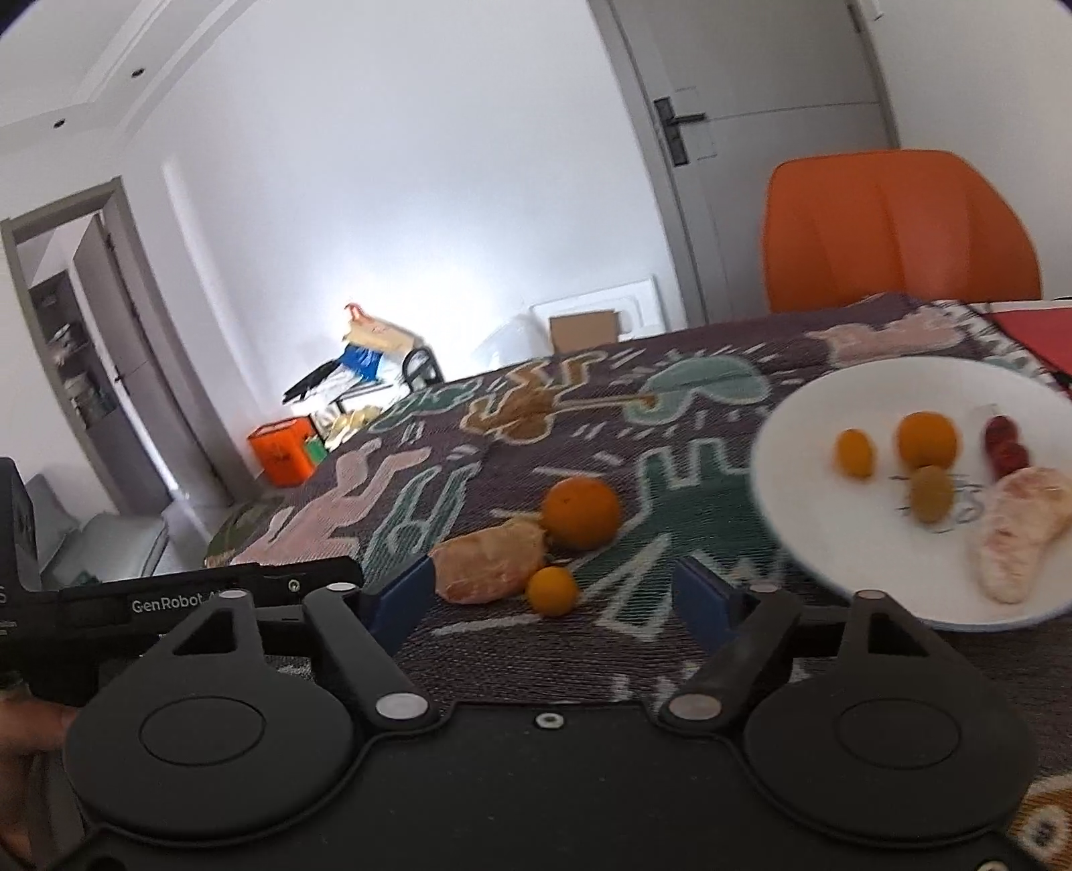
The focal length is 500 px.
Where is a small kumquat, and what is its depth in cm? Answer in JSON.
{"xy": [552, 590], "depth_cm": 22.9}
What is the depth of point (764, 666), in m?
0.064
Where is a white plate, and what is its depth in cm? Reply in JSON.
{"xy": [803, 415], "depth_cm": 25.4}
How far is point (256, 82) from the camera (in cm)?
147.4
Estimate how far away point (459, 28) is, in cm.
127.2
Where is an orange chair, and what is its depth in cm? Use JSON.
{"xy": [898, 228], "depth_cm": 57.5}
